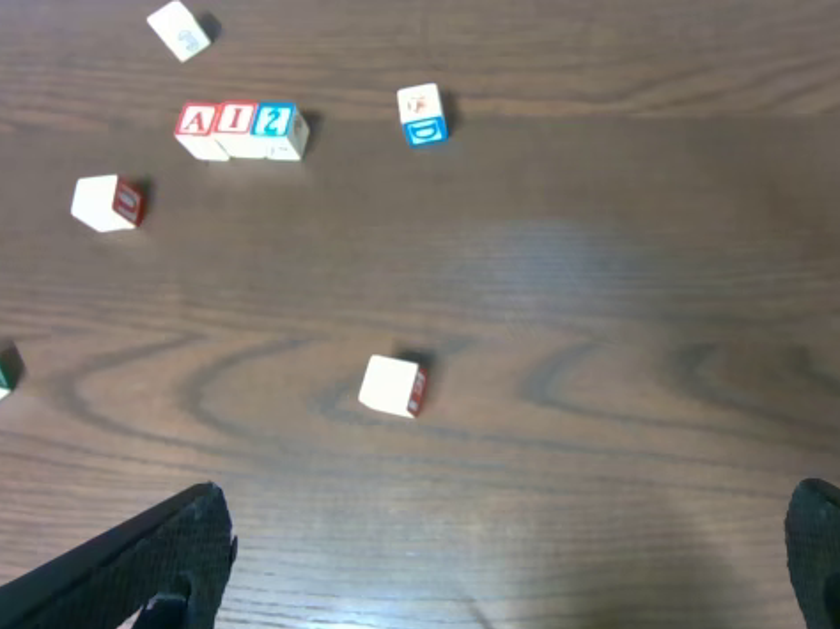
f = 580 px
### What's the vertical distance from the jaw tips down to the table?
10.6 inches

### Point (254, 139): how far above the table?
1.0 inches

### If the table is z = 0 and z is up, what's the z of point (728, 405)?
0.0 inches

